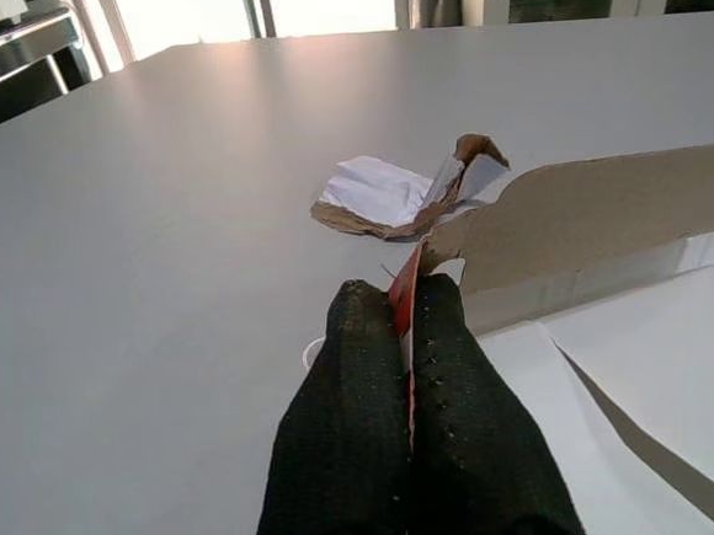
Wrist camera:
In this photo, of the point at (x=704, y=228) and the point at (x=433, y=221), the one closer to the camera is the point at (x=704, y=228).
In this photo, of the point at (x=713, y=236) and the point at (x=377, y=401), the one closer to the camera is the point at (x=377, y=401).
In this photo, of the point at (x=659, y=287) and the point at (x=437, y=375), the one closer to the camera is the point at (x=437, y=375).
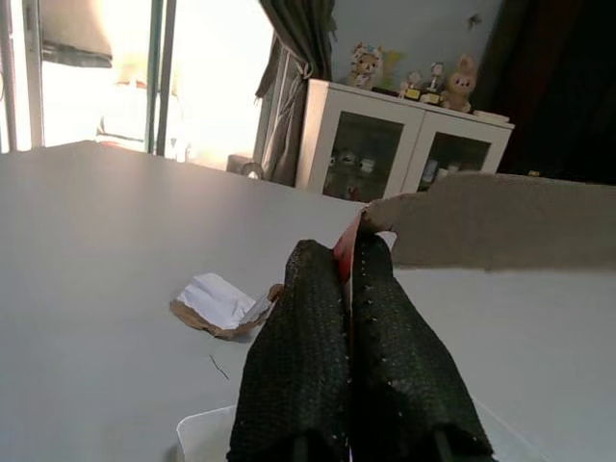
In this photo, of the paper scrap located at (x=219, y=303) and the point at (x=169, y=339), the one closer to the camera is the point at (x=169, y=339).
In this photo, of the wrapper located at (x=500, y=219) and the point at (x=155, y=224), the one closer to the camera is the wrapper located at (x=500, y=219).
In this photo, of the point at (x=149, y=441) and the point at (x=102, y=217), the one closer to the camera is the point at (x=149, y=441).
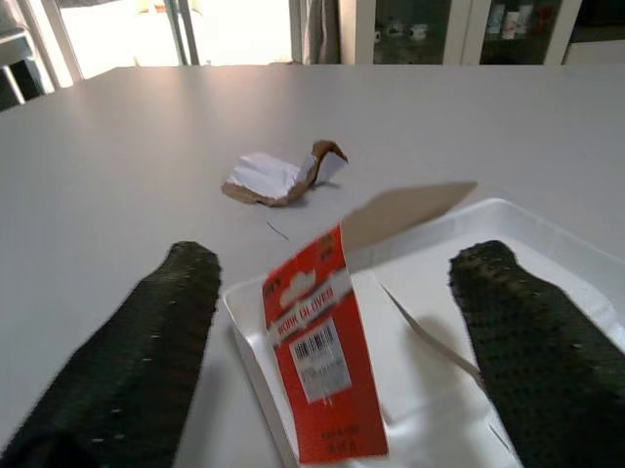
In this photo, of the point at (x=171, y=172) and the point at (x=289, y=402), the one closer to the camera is the point at (x=289, y=402).
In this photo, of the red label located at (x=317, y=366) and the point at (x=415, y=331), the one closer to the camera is the red label located at (x=317, y=366).
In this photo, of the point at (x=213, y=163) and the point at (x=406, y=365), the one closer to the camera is the point at (x=406, y=365).
